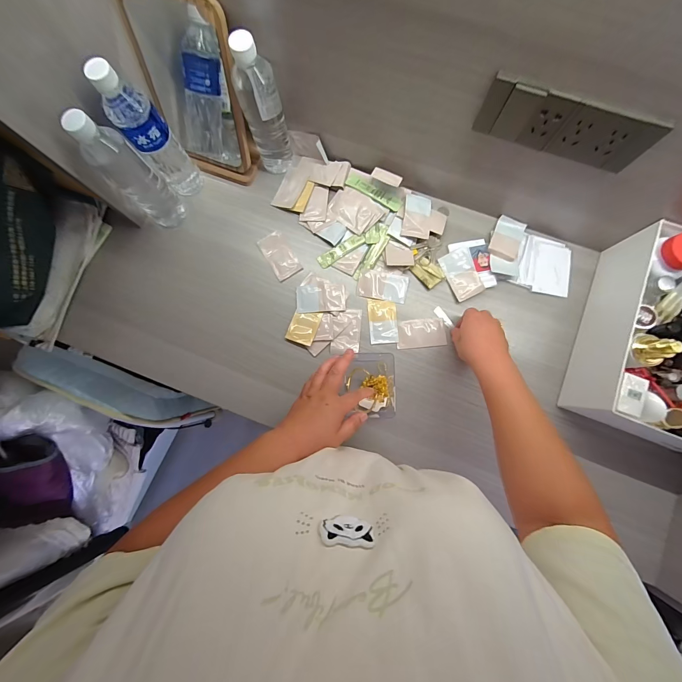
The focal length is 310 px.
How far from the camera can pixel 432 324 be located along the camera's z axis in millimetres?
553

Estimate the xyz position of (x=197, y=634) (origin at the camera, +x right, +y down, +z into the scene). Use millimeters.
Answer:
(-77, 157, 167)

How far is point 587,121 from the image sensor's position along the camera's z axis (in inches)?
14.27

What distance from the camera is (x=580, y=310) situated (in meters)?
0.55

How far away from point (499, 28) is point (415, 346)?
0.40m

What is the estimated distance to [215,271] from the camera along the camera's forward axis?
586mm

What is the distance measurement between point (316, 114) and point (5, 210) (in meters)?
0.51

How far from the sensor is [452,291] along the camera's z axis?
555 mm

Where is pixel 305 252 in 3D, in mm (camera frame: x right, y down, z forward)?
(-66, -162, 576)

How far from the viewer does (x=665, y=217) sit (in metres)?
0.46

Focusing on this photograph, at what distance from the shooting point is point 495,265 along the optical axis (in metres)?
0.55

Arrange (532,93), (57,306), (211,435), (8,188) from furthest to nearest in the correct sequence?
(211,435)
(57,306)
(8,188)
(532,93)

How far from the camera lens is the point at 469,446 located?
0.52m

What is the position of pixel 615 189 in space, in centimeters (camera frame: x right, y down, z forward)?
(41.6, -22.9, 47.3)

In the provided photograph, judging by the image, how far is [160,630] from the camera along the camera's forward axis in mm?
169

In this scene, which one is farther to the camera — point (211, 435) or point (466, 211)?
point (211, 435)

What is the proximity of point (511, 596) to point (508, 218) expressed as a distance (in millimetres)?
572

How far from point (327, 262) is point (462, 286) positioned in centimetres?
24.4

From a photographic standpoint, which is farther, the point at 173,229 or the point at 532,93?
the point at 173,229

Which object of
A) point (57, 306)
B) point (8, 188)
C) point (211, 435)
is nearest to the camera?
point (8, 188)

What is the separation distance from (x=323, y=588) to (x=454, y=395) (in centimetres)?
39.6

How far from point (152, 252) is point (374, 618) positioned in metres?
0.65
